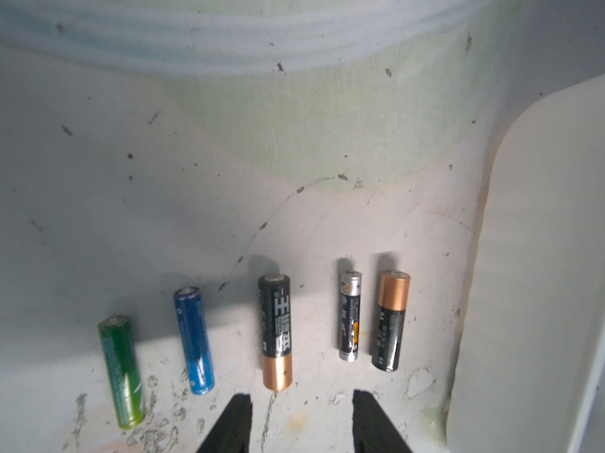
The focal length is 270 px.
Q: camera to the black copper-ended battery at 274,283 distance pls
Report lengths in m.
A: 0.113 m
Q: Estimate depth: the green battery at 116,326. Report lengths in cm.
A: 10.2 cm
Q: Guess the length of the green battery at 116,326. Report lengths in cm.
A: 4.5 cm
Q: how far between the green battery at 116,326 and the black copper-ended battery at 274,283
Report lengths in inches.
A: 2.4 in
